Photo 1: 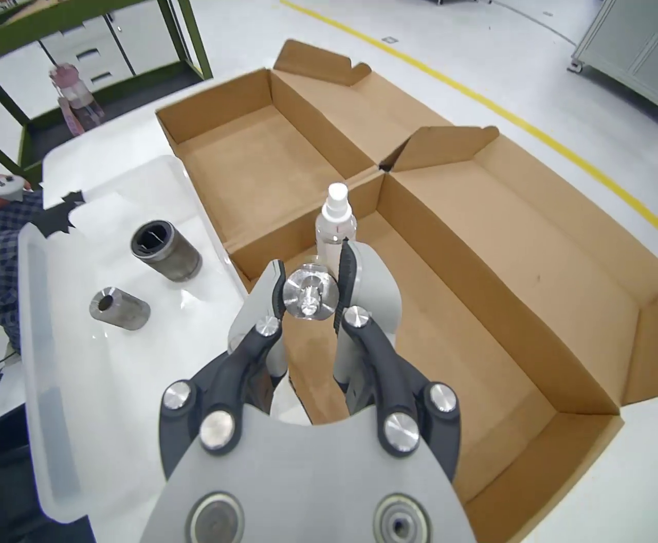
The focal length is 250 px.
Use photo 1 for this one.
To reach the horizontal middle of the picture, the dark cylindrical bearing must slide right.
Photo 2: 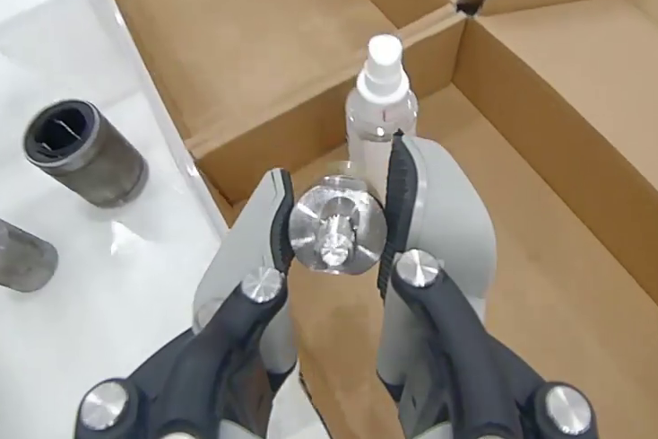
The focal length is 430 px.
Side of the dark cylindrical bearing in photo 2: left.
